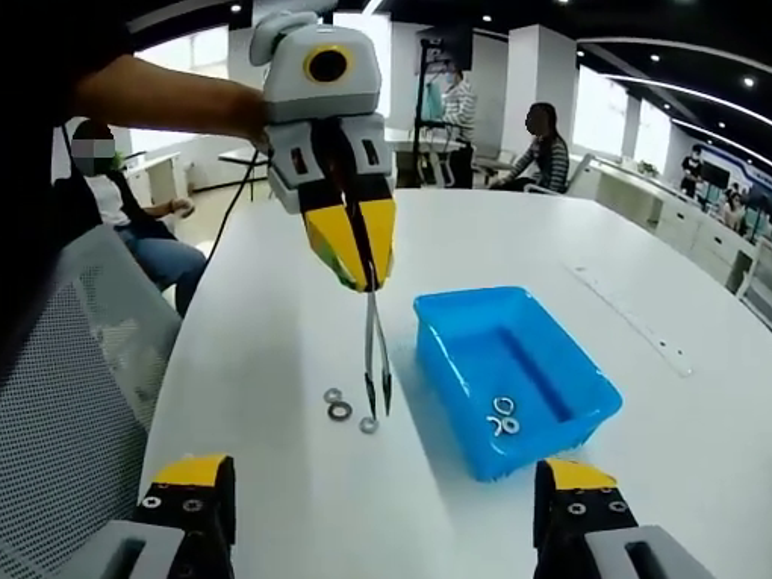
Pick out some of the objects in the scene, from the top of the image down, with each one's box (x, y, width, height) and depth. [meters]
- blue plastic tray: [413, 286, 209, 194]; 0.314 m
- metal washer: [492, 396, 24, 21]; 0.253 m
- metal washer: [327, 400, 26, 21]; 0.249 m

